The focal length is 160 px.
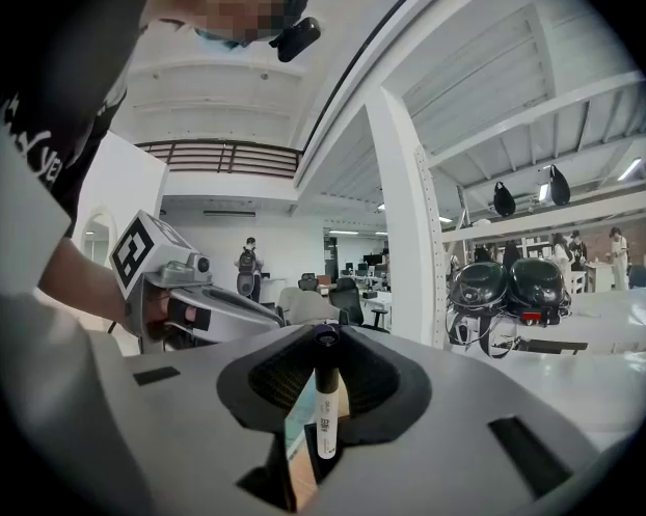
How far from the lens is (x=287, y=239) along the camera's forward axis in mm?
4155

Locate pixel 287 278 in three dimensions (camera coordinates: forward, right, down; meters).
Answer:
(4.076, -0.945, 0.550)

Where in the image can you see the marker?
(326, 410)

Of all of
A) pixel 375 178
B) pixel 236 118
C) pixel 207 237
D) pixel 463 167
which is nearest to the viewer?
pixel 463 167

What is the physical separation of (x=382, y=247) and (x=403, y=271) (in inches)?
188.34

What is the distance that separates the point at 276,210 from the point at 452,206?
491.4 centimetres

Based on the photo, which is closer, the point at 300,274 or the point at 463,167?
the point at 463,167

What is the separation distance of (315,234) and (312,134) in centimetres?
255.9

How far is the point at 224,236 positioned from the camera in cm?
353.1

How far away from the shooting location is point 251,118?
405.4 centimetres

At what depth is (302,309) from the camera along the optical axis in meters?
1.329

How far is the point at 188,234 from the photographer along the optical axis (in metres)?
3.170

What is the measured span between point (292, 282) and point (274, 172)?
271.1 cm

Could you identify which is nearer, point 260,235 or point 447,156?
point 447,156

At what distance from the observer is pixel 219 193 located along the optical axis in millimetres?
2530

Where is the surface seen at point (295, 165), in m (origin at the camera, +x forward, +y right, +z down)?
(3.170, -0.625, -2.062)

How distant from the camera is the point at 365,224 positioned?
4.718m

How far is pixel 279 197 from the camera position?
9.656ft
